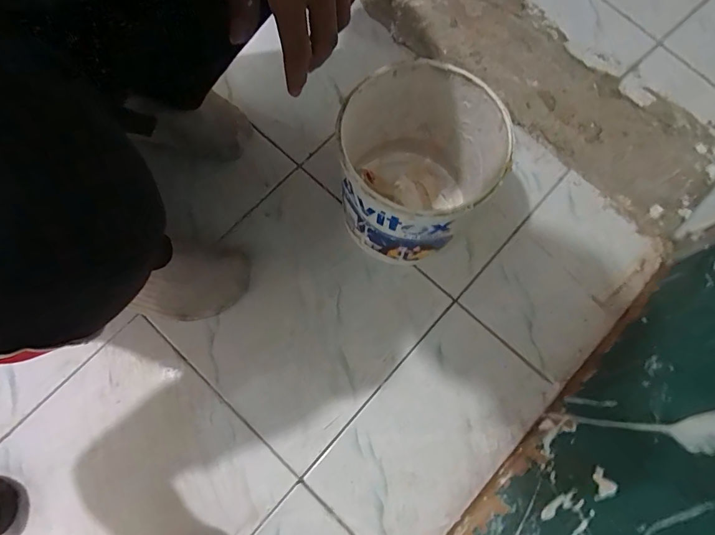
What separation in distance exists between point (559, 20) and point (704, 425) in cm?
70.7

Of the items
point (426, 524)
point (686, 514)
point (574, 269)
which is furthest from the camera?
point (574, 269)

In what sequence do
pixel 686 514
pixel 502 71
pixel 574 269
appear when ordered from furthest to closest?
pixel 502 71 > pixel 574 269 > pixel 686 514

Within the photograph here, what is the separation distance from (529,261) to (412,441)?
292 mm

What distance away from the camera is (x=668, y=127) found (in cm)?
63.4

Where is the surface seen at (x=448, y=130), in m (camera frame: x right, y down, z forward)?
(0.117, -0.176, 0.524)

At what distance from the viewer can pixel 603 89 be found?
66.2 centimetres

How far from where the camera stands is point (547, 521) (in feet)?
1.113

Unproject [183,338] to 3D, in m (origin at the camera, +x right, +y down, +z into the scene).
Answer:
(-0.229, 0.093, 0.533)

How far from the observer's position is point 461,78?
44.8cm

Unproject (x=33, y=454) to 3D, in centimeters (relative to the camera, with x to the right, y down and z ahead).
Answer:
(-39.6, 22.9, 49.6)

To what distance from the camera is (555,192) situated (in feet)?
1.991

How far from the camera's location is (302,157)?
24.14 inches

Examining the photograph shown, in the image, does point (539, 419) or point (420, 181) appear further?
point (420, 181)

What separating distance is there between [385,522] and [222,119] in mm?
590

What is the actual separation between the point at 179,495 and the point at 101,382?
6.83 inches

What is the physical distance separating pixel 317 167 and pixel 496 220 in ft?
0.904

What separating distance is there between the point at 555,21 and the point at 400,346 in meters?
0.635

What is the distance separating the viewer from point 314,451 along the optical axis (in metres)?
0.501

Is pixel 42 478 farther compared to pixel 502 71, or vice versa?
pixel 502 71

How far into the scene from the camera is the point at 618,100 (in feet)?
2.148

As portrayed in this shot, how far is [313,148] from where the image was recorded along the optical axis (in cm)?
61.8

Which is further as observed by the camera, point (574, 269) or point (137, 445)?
point (574, 269)
